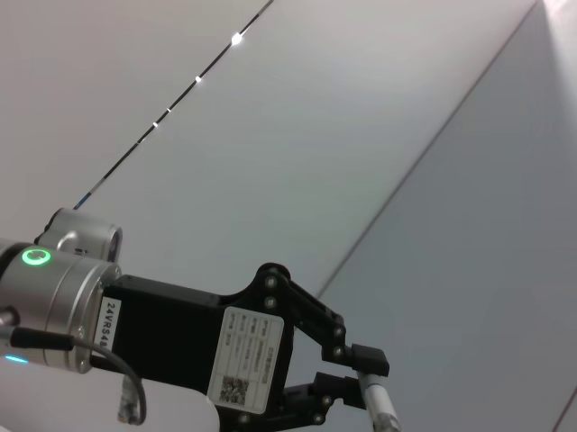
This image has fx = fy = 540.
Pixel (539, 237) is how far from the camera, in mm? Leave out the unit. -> 645
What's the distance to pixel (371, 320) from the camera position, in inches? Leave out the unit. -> 28.7
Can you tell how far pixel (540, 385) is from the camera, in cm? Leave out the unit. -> 52.6
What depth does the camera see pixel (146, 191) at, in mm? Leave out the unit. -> 734
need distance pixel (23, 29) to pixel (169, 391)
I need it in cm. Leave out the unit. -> 49.5
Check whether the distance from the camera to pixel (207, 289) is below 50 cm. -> no
